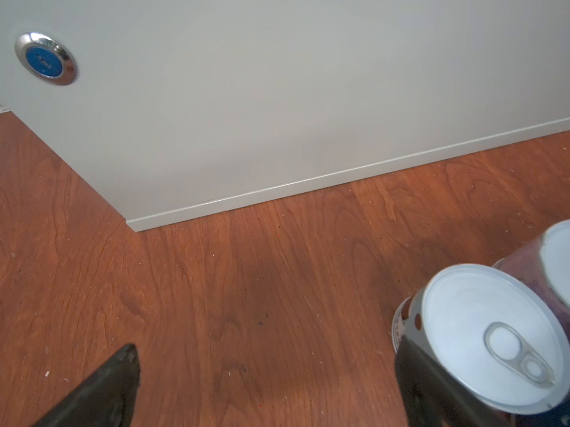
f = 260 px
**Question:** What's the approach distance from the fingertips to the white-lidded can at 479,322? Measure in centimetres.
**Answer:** Around 4.7 centimeters.

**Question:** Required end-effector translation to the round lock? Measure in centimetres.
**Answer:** Left: 12.0 centimeters, up: 9.2 centimeters and forward: 10.2 centimeters.

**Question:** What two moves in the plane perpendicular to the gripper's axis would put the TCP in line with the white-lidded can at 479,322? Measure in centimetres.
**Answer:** Right: 12.8 centimeters and down: 4.0 centimeters.

